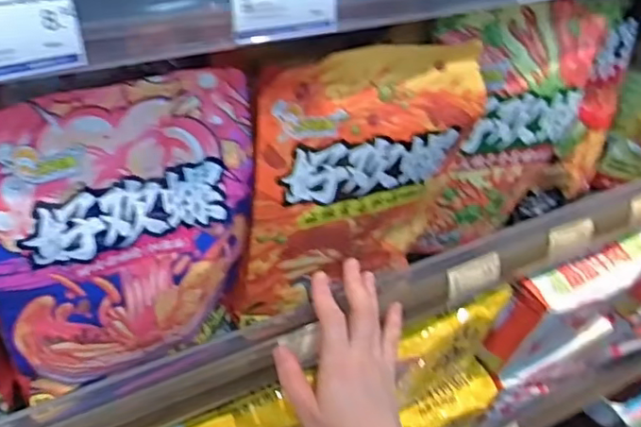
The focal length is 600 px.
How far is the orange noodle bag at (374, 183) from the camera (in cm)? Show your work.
Opposite edges: (476, 44), (242, 324)
Physical size ≈ 28.5 cm
Size in pixels = √((476 - 242)² + (324 - 44)²) = 365 px
Distance = focal length × physical size / size in pixels = 600 × 28.5 / 365 = 46.8 cm
